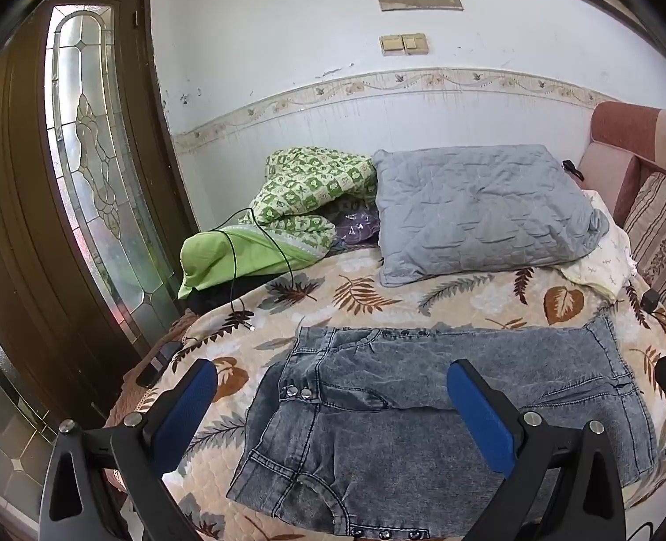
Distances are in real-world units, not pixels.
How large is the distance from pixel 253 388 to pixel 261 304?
0.259m

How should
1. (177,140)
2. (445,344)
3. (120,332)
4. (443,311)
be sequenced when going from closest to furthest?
(445,344), (443,311), (120,332), (177,140)

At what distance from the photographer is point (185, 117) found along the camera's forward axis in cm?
98.1

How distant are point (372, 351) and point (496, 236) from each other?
15.69 inches

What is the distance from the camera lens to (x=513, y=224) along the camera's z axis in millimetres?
528

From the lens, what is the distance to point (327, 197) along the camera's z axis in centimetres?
72.9

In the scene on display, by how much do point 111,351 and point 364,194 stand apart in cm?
99.1

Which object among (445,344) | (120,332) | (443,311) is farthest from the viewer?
(120,332)

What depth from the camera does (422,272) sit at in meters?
0.618

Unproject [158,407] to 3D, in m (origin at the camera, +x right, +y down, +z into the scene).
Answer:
(-0.058, 0.045, 0.068)

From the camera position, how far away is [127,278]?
30.77 inches

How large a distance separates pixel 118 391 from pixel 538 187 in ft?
4.665

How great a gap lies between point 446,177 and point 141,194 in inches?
42.05

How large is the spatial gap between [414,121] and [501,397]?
3.325 feet

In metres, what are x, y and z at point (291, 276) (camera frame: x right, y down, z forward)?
(-0.105, 0.016, 0.689)

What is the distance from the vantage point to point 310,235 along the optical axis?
720mm

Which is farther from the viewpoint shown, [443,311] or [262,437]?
[443,311]

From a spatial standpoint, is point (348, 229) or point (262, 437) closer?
point (262, 437)

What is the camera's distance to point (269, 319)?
23.30 inches

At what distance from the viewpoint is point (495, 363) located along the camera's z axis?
346mm

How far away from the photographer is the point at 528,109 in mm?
710

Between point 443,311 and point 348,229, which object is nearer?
point 443,311

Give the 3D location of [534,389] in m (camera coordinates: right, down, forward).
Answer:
(0.281, 0.160, 0.272)
